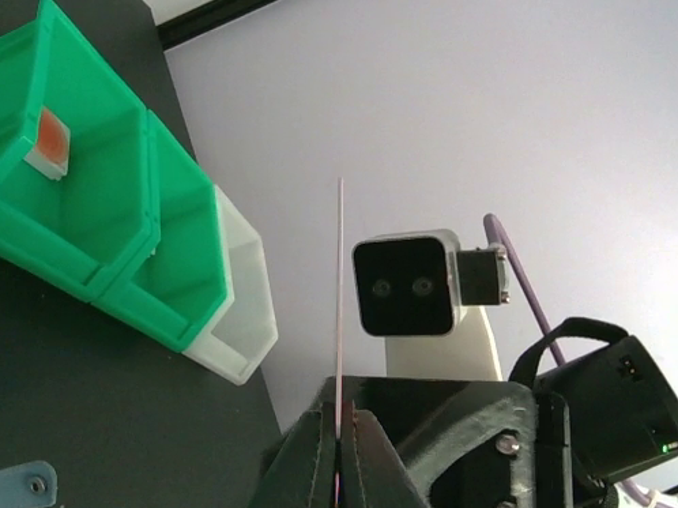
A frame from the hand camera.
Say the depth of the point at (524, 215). About 754mm from the camera.
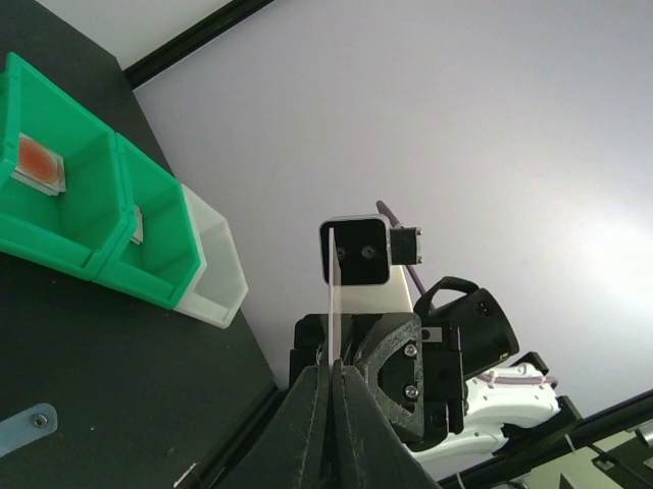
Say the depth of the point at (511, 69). About 742mm from the camera.
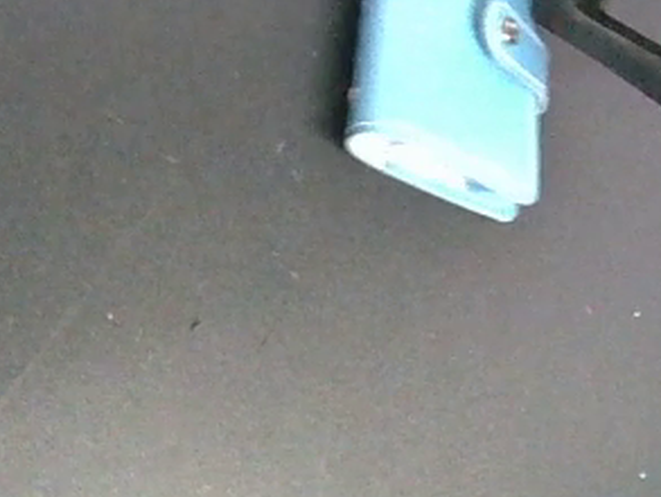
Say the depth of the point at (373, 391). About 259mm from the camera.
